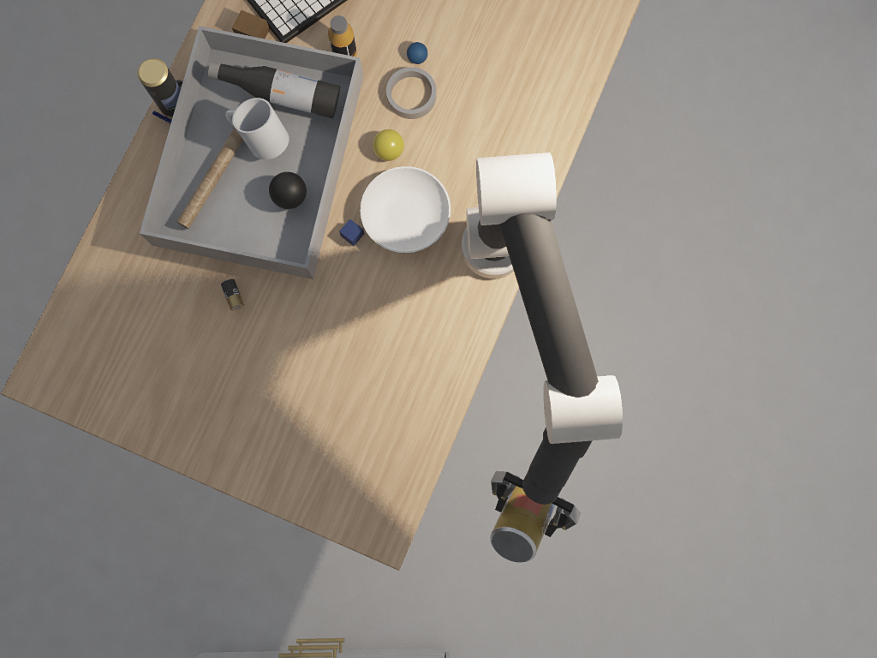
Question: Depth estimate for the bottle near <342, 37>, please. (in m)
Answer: Roughly 1.71 m

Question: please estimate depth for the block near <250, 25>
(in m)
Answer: Roughly 1.78 m

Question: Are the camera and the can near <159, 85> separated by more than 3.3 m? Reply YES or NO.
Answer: NO

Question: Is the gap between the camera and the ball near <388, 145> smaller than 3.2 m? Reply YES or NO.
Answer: YES

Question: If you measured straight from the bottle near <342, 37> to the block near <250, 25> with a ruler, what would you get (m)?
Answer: Roughly 0.19 m

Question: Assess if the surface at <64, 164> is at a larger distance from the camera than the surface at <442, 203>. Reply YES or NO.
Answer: YES

